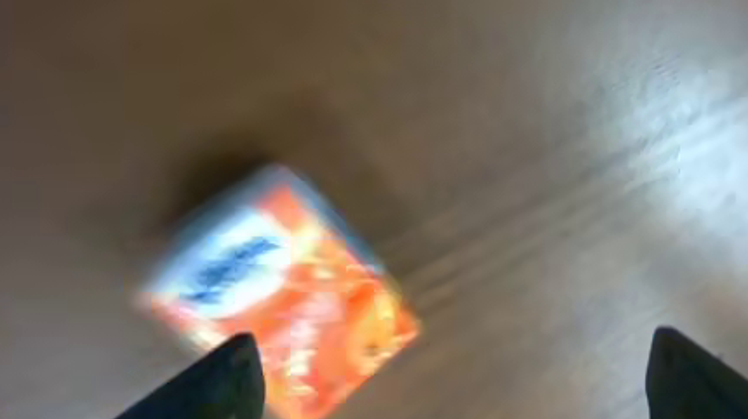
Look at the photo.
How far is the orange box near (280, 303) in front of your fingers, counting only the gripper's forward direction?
0.069 meters.

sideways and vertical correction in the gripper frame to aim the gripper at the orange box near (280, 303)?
0.055 meters to the left; 0.046 meters down.

